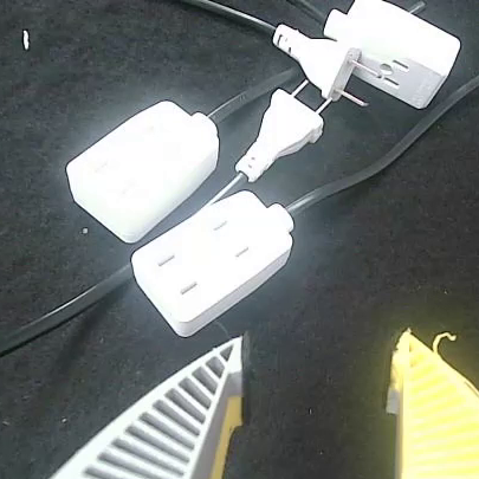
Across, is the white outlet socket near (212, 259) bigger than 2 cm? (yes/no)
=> yes
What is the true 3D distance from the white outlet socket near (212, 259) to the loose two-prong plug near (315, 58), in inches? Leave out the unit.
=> 4.1
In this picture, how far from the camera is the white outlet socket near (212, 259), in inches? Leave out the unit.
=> 6.9
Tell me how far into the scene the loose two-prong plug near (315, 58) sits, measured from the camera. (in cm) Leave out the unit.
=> 22.5
